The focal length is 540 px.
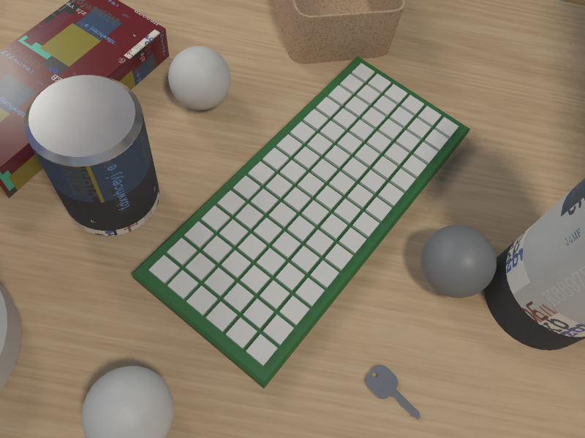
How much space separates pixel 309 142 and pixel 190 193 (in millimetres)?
112

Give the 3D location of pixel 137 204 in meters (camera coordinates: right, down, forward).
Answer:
(-0.116, -0.011, 0.405)

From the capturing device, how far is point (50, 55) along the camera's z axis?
0.463 meters

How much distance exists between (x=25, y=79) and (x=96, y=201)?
15.1 centimetres

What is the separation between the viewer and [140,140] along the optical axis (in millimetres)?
360

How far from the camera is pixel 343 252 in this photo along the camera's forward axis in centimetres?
42.7

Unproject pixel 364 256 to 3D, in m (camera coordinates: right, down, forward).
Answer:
(0.057, 0.030, 0.431)

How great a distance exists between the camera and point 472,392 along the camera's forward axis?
0.405 m

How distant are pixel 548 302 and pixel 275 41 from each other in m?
0.351

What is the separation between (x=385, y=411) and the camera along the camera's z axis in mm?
392

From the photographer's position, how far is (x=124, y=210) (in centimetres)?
40.0

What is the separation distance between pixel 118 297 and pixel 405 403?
227 millimetres

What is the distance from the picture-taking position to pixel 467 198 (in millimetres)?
484

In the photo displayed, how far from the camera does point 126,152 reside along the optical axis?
35.0 cm

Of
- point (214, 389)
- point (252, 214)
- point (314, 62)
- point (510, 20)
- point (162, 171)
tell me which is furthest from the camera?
point (510, 20)

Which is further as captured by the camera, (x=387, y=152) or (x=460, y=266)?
(x=387, y=152)

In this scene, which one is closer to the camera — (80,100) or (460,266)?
(80,100)
